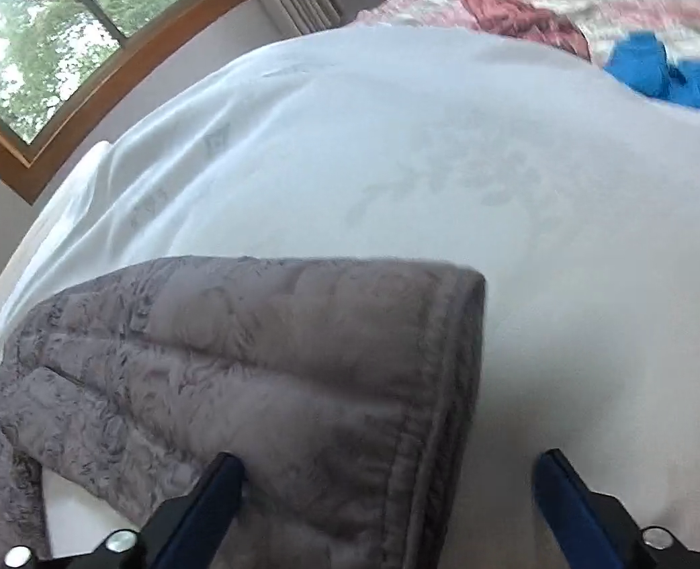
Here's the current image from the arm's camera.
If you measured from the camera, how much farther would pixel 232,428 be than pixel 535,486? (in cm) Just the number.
2.5
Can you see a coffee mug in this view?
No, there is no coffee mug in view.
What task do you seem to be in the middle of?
I seem to be handling or folding a grey textile on a bed.
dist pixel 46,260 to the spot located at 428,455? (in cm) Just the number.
65.1
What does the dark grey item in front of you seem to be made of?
It seems to be made of quilted, padded fabric.
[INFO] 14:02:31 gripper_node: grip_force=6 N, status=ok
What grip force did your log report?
6 N
